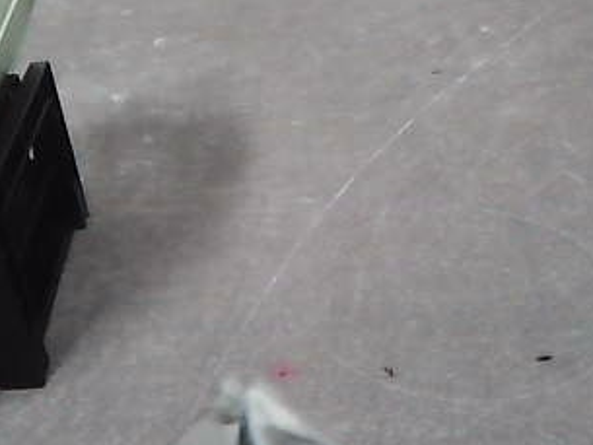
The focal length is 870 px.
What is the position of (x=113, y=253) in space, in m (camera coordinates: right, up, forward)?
(-0.079, -0.014, 0.376)

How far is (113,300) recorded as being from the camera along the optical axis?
34.9 centimetres

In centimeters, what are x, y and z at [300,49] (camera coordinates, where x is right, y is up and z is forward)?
(0.2, 10.8, 54.9)

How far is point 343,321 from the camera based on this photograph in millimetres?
326

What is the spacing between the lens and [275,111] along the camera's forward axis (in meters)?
0.478

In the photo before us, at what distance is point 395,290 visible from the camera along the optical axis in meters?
0.340

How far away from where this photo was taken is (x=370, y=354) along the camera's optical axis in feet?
1.020

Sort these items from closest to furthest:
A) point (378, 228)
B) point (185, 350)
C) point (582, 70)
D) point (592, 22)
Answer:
point (185, 350), point (378, 228), point (582, 70), point (592, 22)

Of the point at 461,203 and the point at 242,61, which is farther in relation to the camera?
the point at 242,61

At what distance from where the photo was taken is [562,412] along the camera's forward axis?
0.923 feet

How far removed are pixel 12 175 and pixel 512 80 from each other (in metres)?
0.292

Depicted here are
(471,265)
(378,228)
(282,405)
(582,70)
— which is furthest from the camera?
(582,70)

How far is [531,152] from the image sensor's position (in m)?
0.417

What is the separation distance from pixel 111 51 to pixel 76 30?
5.4cm

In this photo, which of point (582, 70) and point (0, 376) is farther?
point (582, 70)

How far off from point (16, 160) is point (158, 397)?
0.096 m

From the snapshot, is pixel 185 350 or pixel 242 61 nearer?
pixel 185 350

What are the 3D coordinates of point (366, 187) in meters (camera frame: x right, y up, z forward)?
(0.032, 0.016, 0.405)

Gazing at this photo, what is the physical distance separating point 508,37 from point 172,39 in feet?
0.702

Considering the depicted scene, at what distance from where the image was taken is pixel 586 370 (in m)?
0.296

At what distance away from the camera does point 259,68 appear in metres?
0.529

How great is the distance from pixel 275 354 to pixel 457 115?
0.640 feet

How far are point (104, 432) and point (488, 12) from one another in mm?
393
